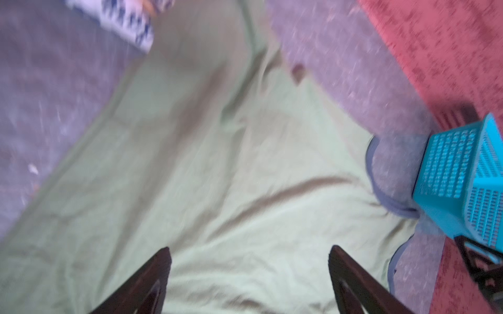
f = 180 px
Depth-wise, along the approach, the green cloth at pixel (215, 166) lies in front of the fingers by 15 cm.
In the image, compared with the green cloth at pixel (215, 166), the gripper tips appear lower.
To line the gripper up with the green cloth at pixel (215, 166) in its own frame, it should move 4 cm to the left and 3 cm down.
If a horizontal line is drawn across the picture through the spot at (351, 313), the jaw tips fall above it.
